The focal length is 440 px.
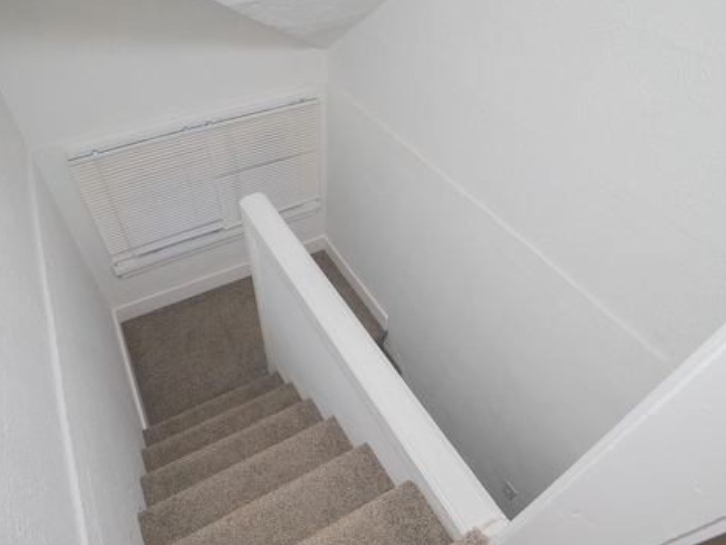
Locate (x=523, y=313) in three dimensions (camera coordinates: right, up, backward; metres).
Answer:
(0.52, -0.14, -1.51)

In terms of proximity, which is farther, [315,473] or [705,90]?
[315,473]

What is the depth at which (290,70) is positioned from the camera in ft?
7.26

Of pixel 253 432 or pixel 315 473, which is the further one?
pixel 253 432

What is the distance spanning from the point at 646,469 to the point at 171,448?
6.11ft

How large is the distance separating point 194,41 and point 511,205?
4.92 feet

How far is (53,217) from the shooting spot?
5.67ft

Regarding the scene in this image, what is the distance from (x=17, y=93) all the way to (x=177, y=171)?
2.36 feet

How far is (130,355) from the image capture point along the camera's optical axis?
2.60 m

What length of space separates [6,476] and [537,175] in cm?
136

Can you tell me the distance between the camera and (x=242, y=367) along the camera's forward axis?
2.64m

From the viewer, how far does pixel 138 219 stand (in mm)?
2251

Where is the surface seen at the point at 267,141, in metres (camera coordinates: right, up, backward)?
(-0.53, 0.71, -2.37)

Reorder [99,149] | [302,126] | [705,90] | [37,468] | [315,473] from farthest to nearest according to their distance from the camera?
[302,126] > [99,149] > [315,473] > [705,90] > [37,468]

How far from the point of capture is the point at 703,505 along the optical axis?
1.57 feet

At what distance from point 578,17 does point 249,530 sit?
1566mm

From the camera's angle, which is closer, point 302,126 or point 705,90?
point 705,90

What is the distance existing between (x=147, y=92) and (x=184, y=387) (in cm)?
161

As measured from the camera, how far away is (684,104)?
948mm

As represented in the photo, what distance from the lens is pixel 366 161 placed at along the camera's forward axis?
7.44ft

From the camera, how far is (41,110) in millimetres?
1698

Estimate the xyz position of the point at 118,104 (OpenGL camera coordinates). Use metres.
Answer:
(-1.08, 0.74, -1.87)

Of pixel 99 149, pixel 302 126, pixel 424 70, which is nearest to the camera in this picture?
pixel 424 70
